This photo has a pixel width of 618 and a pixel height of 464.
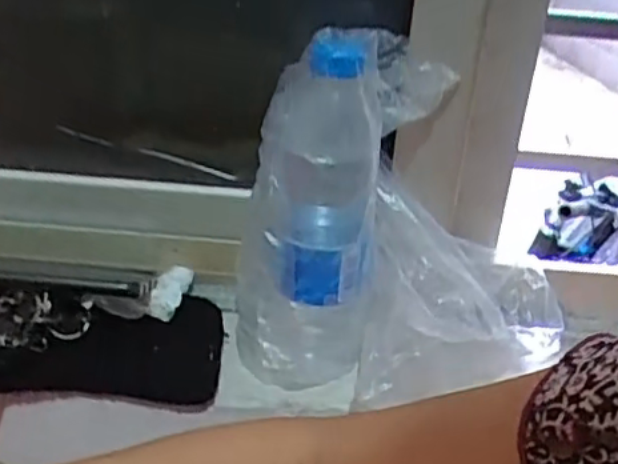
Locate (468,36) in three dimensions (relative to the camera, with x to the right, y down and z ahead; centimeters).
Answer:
(10.0, -12.3, 47.2)

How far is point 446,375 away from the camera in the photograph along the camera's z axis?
0.453 m

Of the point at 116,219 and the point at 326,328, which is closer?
the point at 326,328

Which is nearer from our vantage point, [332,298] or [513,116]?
[332,298]

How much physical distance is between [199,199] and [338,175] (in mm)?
132

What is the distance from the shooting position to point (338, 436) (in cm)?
38.7

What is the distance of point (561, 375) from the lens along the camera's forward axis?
30.1 cm

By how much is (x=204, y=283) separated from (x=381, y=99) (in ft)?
0.678

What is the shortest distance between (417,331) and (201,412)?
15.3 cm

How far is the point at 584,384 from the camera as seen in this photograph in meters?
0.291

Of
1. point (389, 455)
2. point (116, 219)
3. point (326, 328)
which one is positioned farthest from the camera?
point (116, 219)

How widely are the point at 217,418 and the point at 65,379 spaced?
100 millimetres

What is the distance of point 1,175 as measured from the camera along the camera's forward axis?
21.61 inches

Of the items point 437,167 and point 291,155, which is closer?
point 291,155

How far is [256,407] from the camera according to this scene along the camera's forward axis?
0.489 m

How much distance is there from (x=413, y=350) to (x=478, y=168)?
156 millimetres

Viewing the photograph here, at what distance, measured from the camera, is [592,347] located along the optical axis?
1.017 ft

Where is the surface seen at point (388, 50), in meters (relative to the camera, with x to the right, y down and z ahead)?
(0.048, -0.109, 0.450)

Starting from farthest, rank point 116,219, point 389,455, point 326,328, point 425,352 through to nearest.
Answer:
point 116,219 → point 326,328 → point 425,352 → point 389,455

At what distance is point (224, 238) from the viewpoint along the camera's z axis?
0.551m

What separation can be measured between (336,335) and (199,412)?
0.339 feet

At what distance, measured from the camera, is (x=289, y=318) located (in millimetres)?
480

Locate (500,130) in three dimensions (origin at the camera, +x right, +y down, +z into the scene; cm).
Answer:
(13.4, -7.2, 52.7)
